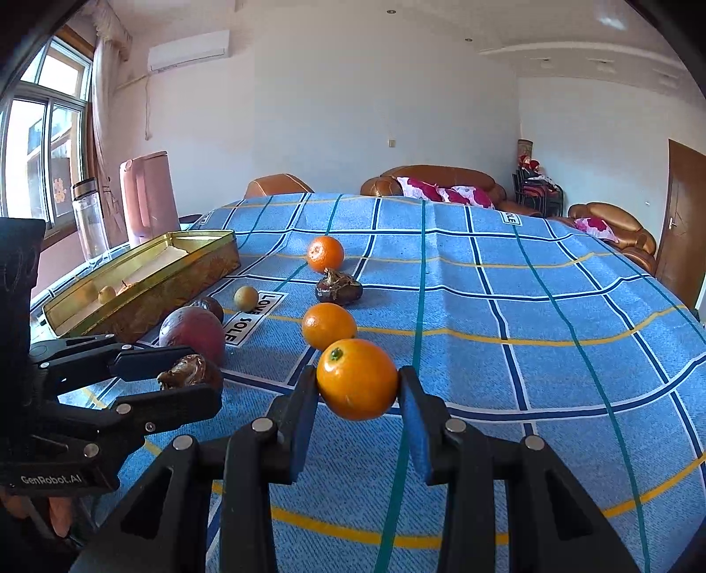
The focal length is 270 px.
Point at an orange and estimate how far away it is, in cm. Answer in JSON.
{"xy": [356, 374], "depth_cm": 9.8}
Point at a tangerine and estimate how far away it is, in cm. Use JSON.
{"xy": [324, 253], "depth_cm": 31.1}
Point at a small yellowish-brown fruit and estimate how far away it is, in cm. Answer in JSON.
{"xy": [246, 299], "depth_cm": 24.7}
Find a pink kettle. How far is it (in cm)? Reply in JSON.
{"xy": [145, 180], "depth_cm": 38.1}
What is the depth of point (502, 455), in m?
0.064
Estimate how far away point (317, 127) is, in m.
2.238
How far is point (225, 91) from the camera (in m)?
1.691
